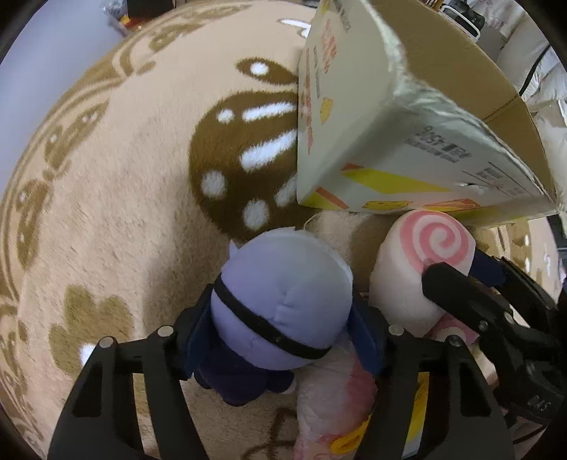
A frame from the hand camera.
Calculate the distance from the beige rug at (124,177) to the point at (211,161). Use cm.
6.8 centimeters.
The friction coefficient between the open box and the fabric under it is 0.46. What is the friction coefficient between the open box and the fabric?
0.46
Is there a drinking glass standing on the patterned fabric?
No, there is no drinking glass on the fabric.
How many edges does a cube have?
12 edges
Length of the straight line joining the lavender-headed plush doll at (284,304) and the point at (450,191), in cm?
9.6 centimeters.
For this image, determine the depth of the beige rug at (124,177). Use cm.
12.4 centimeters.
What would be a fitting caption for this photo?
A black gripper hovers over soft toys lying beside an open box on patterned fabric.
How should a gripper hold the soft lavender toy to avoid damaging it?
Gently, with a light squeeze around its middle
